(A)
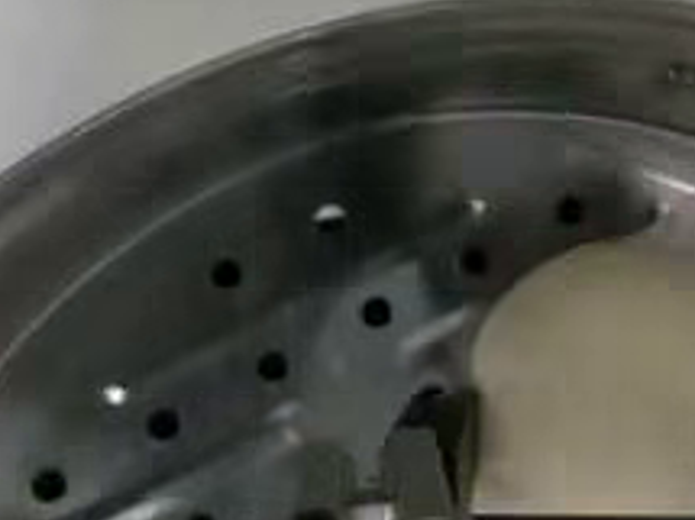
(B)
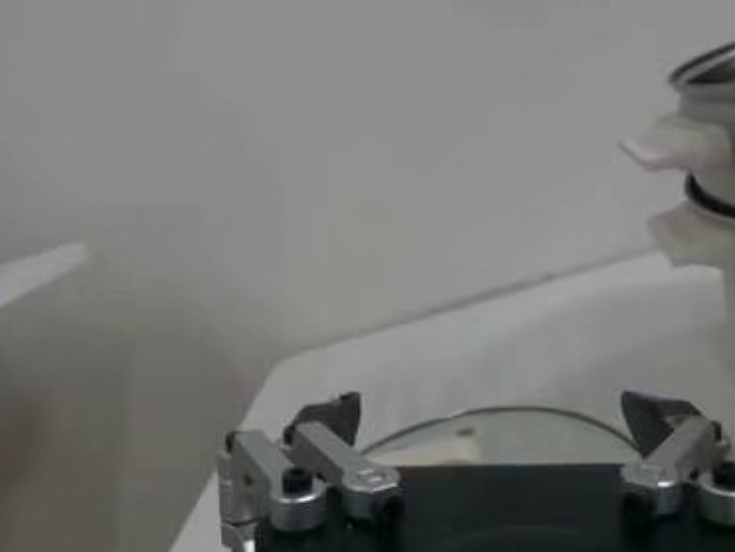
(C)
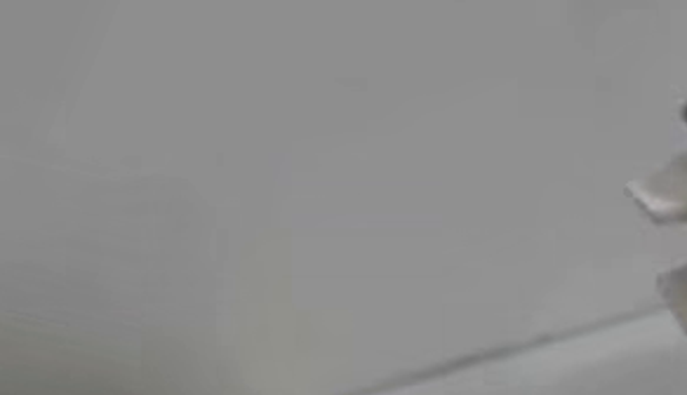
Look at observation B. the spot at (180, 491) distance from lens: 87.9 centimetres
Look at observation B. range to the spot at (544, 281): 72.5 centimetres
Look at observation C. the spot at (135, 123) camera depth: 72.9 centimetres
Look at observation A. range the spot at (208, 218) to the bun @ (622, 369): 9.6 centimetres
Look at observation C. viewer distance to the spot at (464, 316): 73.1 centimetres
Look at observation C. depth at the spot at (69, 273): 76.0 centimetres
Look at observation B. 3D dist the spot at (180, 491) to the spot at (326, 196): 43.6 centimetres
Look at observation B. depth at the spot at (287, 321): 78.5 centimetres
